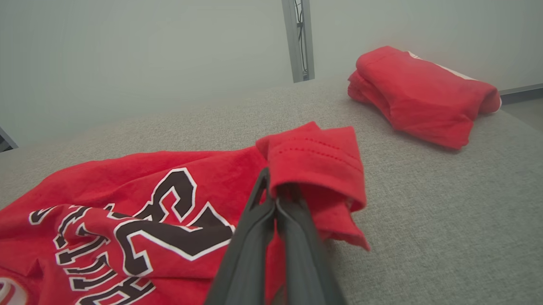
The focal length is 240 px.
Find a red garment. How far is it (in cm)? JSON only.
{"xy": [429, 100], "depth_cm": 22.1}
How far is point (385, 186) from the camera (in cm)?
19.9
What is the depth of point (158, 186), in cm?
19.7
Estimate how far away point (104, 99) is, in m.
0.71
